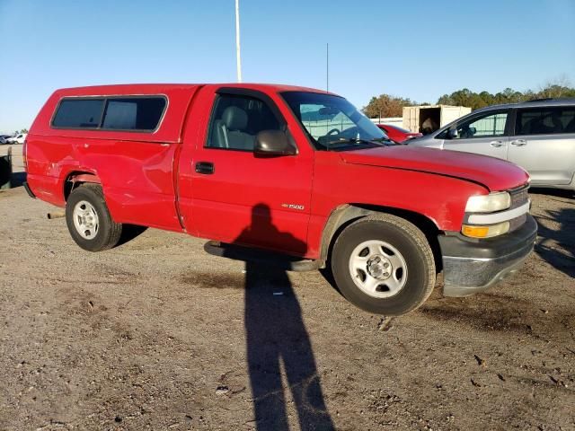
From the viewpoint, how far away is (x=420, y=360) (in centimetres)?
307

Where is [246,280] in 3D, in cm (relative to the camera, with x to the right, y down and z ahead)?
(-42, 67, 462)

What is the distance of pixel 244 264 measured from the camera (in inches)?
202

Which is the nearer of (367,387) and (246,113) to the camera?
(367,387)

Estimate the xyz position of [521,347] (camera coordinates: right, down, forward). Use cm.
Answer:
(168, 95, 323)

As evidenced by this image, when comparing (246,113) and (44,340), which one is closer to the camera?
(44,340)

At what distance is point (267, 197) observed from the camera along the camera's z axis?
4039 millimetres

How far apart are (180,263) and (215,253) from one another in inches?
39.9

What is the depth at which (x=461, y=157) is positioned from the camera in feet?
12.8

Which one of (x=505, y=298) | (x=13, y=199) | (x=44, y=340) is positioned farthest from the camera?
(x=13, y=199)

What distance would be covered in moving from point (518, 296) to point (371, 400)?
224 centimetres

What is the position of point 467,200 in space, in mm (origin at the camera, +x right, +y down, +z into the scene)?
(1310, -108, 3273)

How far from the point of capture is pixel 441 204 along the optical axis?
333 centimetres

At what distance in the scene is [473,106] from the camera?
49.5m

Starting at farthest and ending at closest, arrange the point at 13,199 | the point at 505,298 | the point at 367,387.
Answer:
the point at 13,199 > the point at 505,298 > the point at 367,387

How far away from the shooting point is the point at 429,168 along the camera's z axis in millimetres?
3467

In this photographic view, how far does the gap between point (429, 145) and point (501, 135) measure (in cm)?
131

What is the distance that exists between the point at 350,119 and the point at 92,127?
3.05 m

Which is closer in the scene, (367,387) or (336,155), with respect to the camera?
(367,387)

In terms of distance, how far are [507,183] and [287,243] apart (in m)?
1.88

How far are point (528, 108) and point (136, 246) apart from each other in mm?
7184

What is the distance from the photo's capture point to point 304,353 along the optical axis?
316cm

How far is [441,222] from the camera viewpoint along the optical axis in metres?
3.36
